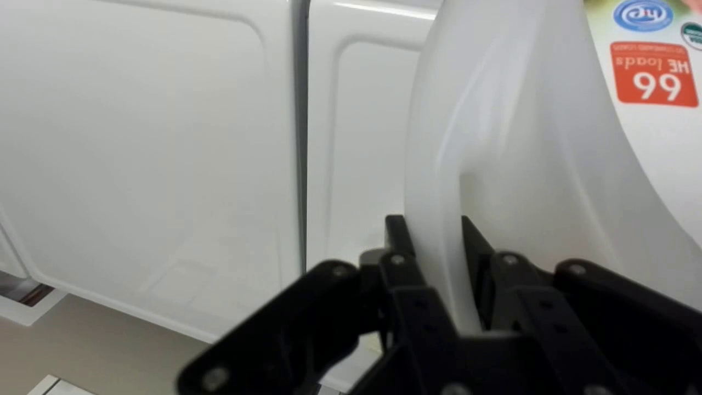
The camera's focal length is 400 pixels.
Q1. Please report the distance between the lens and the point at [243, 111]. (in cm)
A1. 48.4 cm.

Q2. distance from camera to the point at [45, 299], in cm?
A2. 102.2 cm.

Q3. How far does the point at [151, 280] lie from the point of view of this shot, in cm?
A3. 77.0 cm.

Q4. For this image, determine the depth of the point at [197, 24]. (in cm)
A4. 43.9 cm.

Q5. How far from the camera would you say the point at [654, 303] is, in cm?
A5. 10.4 cm.

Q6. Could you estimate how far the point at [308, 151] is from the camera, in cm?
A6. 48.8 cm.

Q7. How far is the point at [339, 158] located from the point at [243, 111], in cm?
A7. 12.9 cm.

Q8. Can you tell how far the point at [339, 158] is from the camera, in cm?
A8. 47.9 cm.

